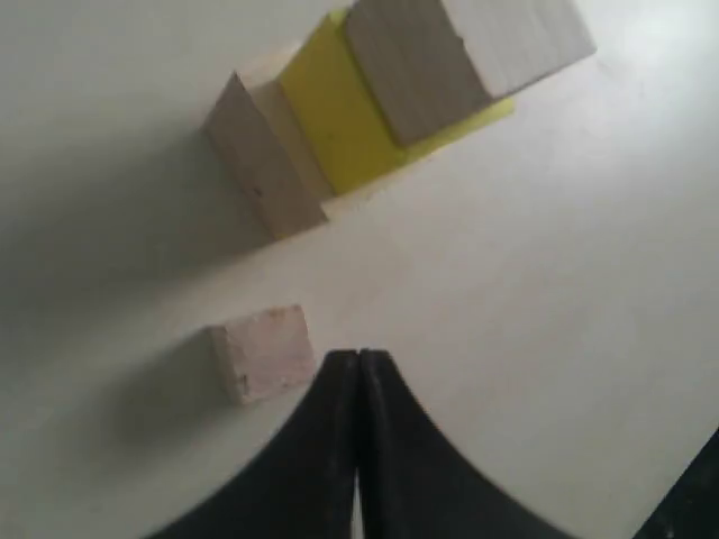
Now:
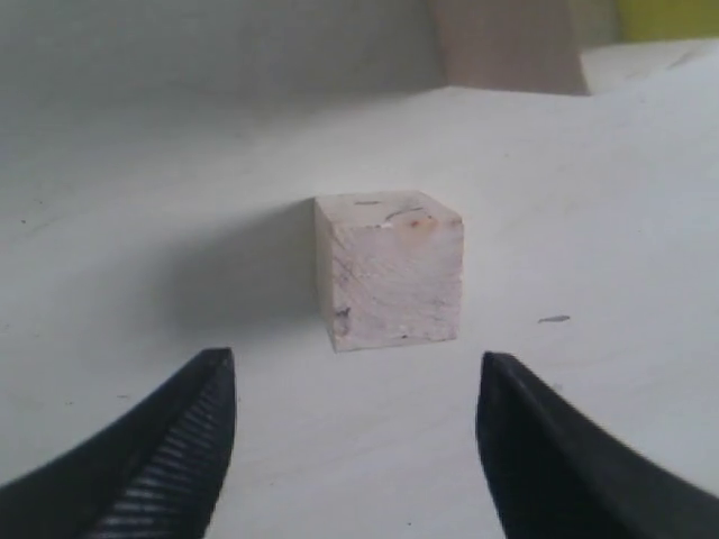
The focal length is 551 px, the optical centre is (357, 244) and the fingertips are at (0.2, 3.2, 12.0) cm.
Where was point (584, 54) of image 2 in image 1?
[322, 203]
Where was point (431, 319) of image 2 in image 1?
[299, 370]
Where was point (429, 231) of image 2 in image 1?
[282, 316]
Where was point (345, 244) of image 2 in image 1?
[234, 335]
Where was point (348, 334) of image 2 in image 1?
[249, 391]
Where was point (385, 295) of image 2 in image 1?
[267, 362]
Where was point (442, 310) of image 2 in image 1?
[304, 363]
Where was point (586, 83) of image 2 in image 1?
[326, 215]
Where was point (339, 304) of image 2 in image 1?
[239, 374]
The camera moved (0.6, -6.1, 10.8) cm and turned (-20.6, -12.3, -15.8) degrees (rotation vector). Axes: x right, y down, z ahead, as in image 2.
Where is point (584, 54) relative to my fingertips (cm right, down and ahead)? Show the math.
Same point in image 1: (322, 203)
Lens distortion: small
Corrected for the turn = (322, 203) rotated by (20.6, 12.3, 15.8) degrees = (487, -3)
Shift in x = 487 - 584 = -97 px
Pixels from centre = 487 - 357 = 130 px
Depth = (focal length * move right - pixels from centre * move ahead) / shift = (551 * 0.6 - 130 * 10.8) / (-97) = (330.6 - 1404) / (-97) = -1073.4 / (-97) = 11.1 cm
Right of the camera = (x - centre x) * depth / focal length = (584 - 357) * 11.1 / 551 = 4.6 cm
Down from the camera = (y - centre y) * depth / focal length = (54 - 244) * 11.1 / 551 = -3.8 cm
From the fingertips = (right, down, depth) - fingertips = (4.6, -3.8, 11.1) - (0.2, 3.2, 12.0) = (4.4, -7.0, -0.9) cm
Between the fingers? no
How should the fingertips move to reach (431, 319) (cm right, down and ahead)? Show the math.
Same point in image 1: (299, 370)
Lens distortion: small
Corrected for the turn = (299, 370) rotated by (20.6, 12.3, 15.8) degrees = (413, 167)
Shift in y = 167 - 319 = -152 px
Pixels from centre = 167 - 244 = -77 px
Depth = (focal length * move down - pixels from centre * move ahead) / shift = (551 * (-6.1) - (-77) * 10.8) / (-152) = (-3361.1 - (-831.6)) / (-152) = -2529.5 / (-152) = 16.6 cm
Right of the camera = (x - centre x) * depth / focal length = (431 - 357) * 16.6 / 551 = 2.2 cm
Down from the camera = (y - centre y) * depth / focal length = (319 - 244) * 16.6 / 551 = 2.3 cm
From the fingertips = (right, down, depth) - fingertips = (2.2, 2.3, 16.6) - (0.2, 3.2, 12.0) = (2.0, -0.9, 4.6) cm
Between the fingers? no
